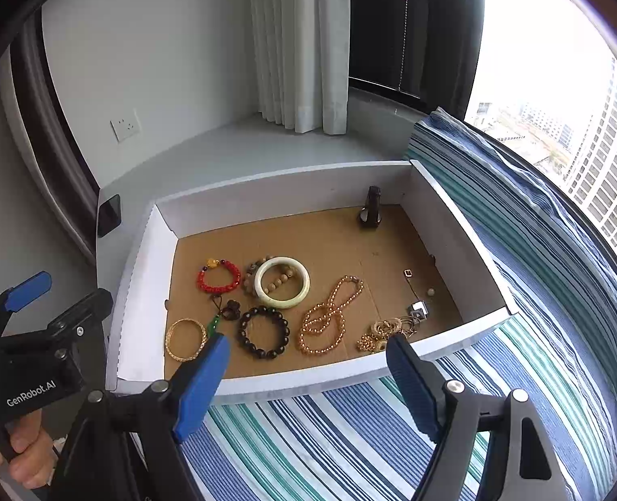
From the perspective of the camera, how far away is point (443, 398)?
63 mm

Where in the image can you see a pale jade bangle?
(282, 282)

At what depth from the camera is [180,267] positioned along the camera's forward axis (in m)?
0.384

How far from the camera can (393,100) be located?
2.040 feet

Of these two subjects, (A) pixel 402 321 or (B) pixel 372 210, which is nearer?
(A) pixel 402 321

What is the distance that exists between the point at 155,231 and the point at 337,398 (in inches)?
14.14

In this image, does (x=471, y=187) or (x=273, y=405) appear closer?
(x=273, y=405)

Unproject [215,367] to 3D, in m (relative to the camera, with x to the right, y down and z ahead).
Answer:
(-0.038, 0.047, 0.088)

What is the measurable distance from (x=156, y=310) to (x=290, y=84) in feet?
2.318

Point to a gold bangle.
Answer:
(186, 338)

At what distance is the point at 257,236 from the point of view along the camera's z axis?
16.53 inches

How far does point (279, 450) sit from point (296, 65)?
0.855 m

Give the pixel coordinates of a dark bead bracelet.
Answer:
(263,332)

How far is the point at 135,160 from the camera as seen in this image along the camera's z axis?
0.655 meters

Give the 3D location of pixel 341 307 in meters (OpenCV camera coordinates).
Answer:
(0.045, 0.078, 0.330)

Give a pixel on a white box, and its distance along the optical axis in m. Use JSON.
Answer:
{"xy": [141, 295], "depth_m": 0.274}

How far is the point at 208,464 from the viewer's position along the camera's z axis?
20.0 cm

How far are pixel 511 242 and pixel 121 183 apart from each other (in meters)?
1.083

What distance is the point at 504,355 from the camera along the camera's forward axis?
10.61 inches

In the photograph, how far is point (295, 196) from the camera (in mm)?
416

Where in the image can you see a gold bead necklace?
(329, 317)

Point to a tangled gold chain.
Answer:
(381, 333)

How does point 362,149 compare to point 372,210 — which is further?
point 362,149
